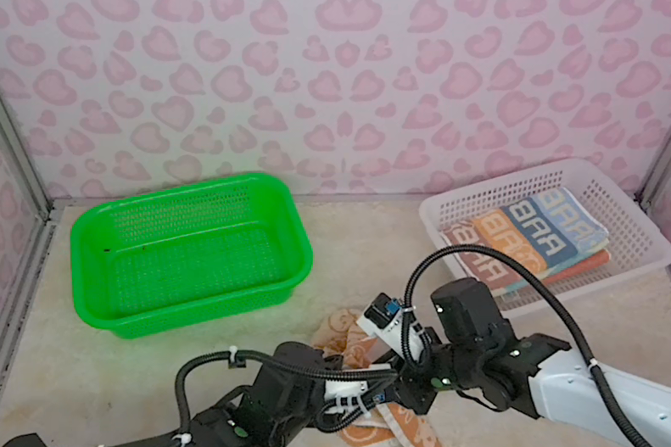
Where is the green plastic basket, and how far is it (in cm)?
(142, 264), 113.6 cm
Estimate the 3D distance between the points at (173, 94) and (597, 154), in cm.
79.3
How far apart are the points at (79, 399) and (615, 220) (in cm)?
93.1
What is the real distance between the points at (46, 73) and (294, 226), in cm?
48.3
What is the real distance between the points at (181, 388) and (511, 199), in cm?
73.5
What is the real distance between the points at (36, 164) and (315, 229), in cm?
54.2
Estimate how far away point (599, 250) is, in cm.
109.0
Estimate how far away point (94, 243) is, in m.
1.093
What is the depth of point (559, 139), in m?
1.165
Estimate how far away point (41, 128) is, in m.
1.137
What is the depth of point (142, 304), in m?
1.075
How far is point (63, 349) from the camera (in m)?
1.030
